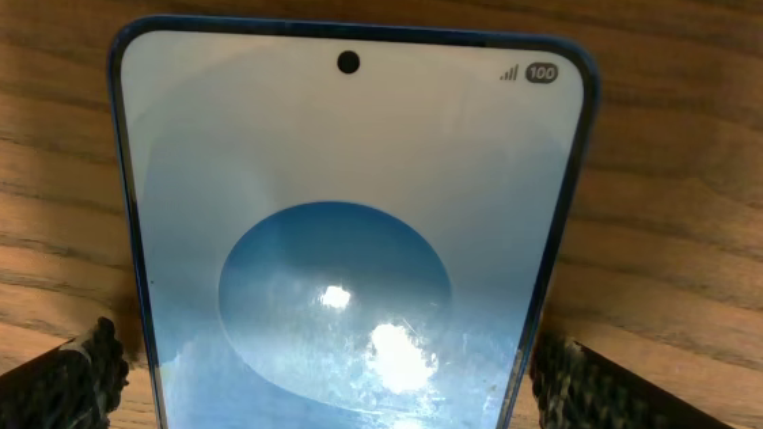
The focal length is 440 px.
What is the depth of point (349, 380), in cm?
8.9
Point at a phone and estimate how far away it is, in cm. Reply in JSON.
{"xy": [350, 155], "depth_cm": 7.1}
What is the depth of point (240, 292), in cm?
8.3
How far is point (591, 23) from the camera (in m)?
0.07
